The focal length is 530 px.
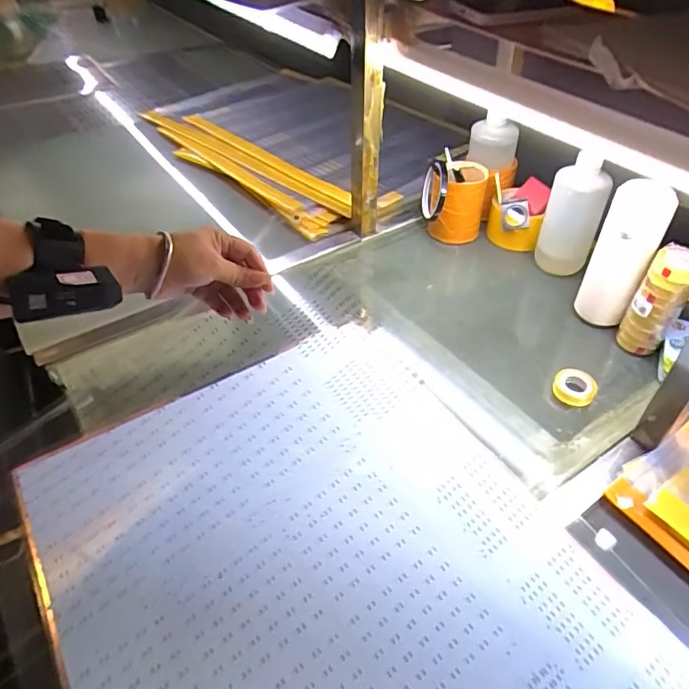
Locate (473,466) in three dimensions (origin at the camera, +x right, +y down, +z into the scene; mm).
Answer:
(113, 106, 460)

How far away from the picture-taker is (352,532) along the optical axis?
456mm

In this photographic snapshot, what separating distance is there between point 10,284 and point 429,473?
0.355 m

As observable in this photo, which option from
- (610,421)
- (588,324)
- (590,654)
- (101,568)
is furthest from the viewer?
(588,324)

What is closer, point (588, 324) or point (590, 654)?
point (590, 654)

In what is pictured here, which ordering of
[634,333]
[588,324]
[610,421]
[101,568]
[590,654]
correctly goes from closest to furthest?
1. [590,654]
2. [101,568]
3. [610,421]
4. [634,333]
5. [588,324]

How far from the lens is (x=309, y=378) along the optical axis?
19.96 inches

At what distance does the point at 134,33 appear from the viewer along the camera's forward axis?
1406mm

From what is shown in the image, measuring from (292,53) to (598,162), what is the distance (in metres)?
0.593

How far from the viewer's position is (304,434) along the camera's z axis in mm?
493

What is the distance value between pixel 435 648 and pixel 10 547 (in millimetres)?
631

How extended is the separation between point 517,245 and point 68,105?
90.3cm

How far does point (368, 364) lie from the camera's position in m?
0.502

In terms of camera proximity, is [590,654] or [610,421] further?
[610,421]

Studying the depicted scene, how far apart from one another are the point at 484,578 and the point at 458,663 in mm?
66

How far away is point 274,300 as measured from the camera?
21.00 inches

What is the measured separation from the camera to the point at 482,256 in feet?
2.676

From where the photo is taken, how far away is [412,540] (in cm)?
44.8

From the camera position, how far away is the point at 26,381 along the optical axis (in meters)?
0.944

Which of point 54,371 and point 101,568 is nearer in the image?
point 101,568

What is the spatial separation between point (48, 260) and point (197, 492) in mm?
229

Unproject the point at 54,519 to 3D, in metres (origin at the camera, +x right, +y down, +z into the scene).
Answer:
(-0.262, 0.159, 0.488)

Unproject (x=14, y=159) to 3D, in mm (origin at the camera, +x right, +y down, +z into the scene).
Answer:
(-565, -318, 921)
